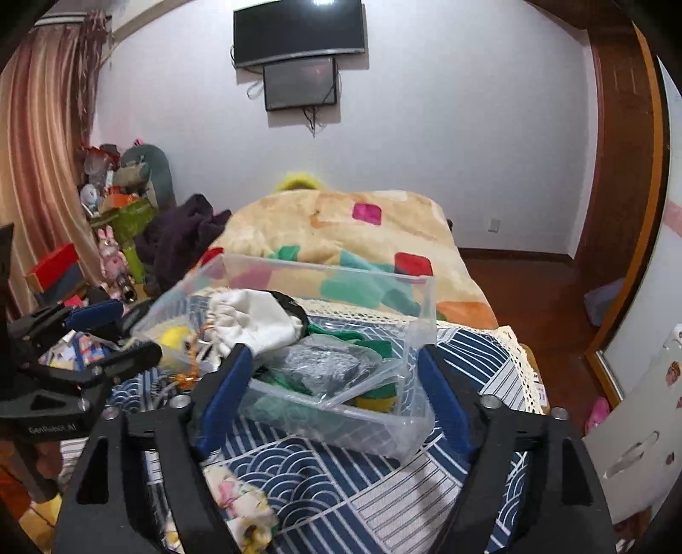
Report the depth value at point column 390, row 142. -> Point column 390, row 142 sits about 1296 millimeters away.
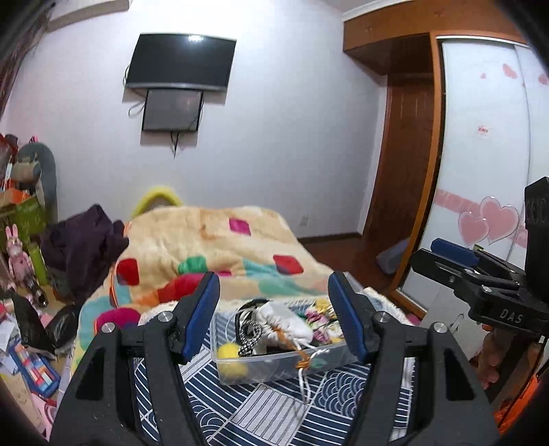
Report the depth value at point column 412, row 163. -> Point column 412, row 163 sits about 1683 millimeters away.
